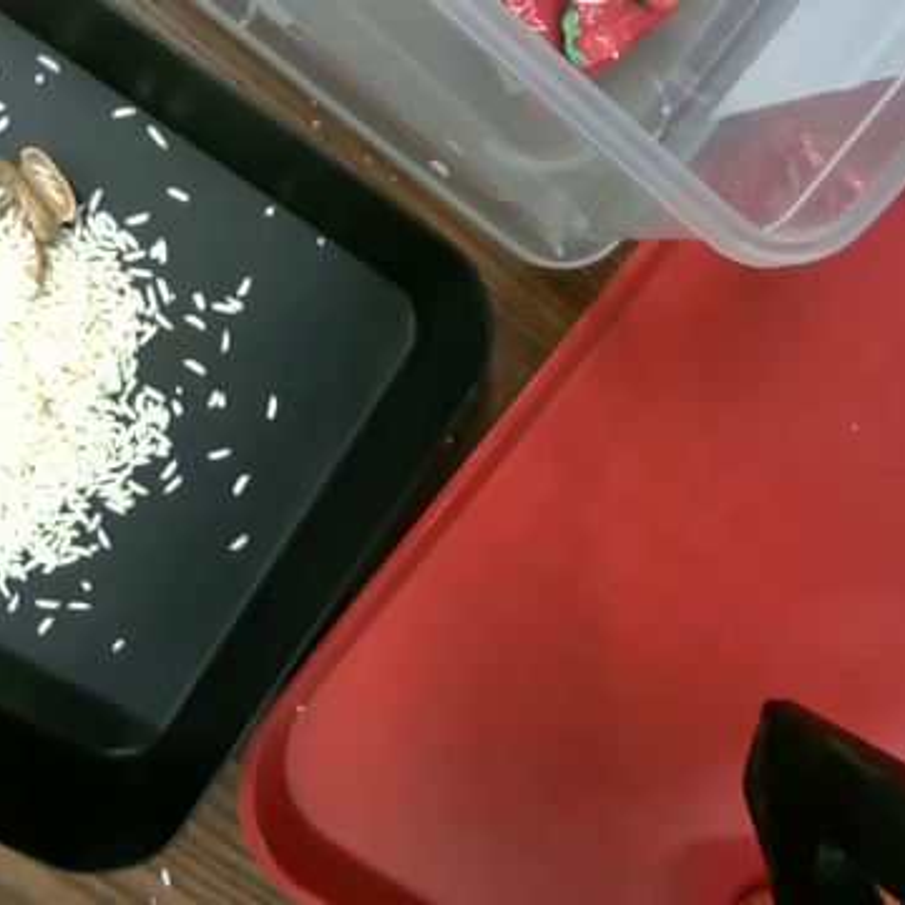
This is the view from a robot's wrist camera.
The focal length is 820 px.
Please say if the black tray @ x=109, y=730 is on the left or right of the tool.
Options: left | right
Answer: left
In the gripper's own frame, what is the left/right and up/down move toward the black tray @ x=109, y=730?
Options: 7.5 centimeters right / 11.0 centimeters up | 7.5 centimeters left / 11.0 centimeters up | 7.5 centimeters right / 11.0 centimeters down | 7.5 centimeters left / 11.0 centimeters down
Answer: 7.5 centimeters left / 11.0 centimeters down
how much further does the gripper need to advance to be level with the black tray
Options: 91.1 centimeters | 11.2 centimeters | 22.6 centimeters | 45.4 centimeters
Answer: 11.2 centimeters
